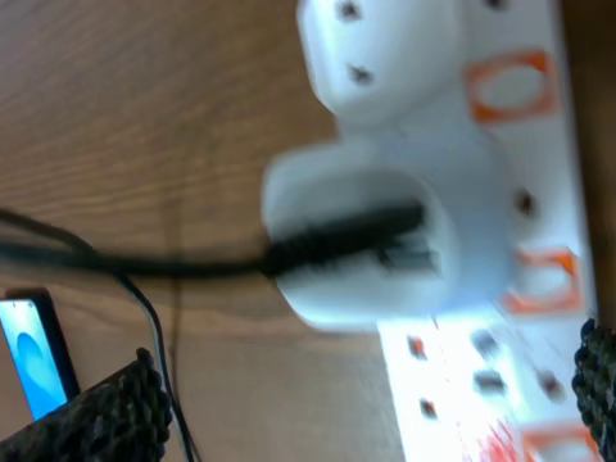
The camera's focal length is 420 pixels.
The distance separating the phone from the fingertips is 32.4cm.
